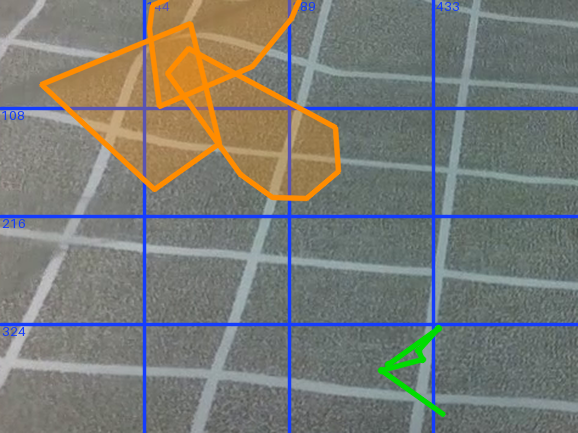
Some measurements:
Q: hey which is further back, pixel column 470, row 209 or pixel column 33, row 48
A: Pixel column 33, row 48.
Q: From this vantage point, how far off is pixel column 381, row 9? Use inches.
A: 13.6 in.
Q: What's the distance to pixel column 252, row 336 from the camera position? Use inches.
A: 10.2 in.
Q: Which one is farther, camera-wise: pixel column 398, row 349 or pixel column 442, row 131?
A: Pixel column 442, row 131.
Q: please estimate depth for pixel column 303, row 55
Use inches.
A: 13.0 in.
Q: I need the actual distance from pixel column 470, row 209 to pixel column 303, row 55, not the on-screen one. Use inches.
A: 3.1 in.
